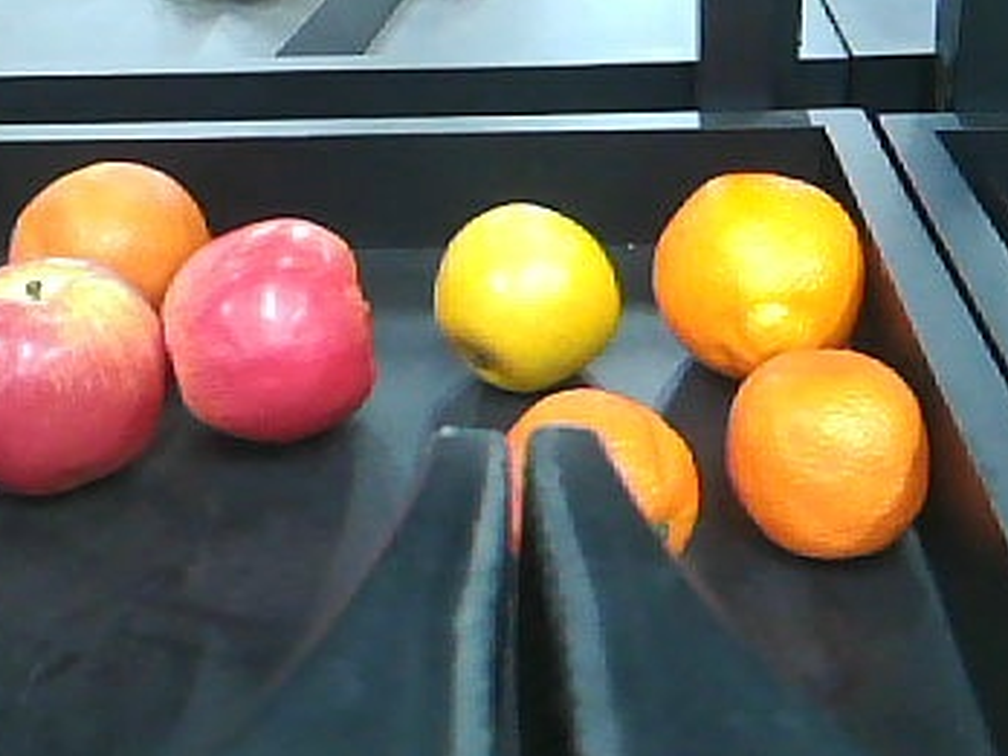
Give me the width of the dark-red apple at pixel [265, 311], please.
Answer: That'd be about 8.0 centimetres.
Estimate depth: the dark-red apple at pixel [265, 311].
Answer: About 57.3 centimetres from the camera.
